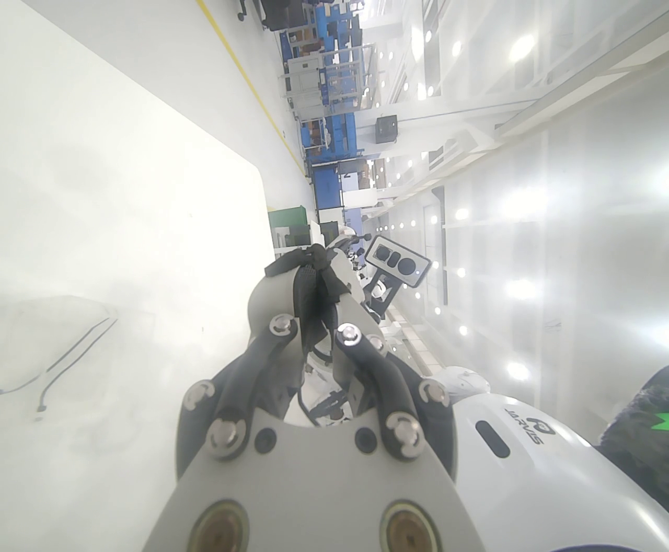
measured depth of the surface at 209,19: 1.914 m
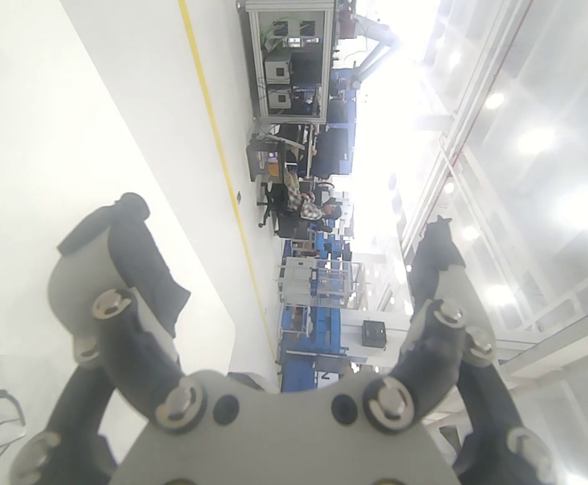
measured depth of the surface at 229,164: 2.508 m
